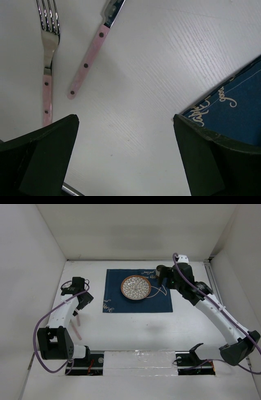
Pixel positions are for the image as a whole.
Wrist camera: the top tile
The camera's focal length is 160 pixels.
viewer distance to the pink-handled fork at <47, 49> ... 21.3 cm
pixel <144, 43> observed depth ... 21.6 cm
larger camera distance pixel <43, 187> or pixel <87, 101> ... pixel <87, 101>
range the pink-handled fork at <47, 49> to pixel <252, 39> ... 28.1 cm
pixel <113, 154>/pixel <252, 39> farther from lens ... pixel <113, 154>
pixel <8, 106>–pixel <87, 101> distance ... 12.4 cm
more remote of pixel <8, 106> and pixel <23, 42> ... pixel <8, 106>
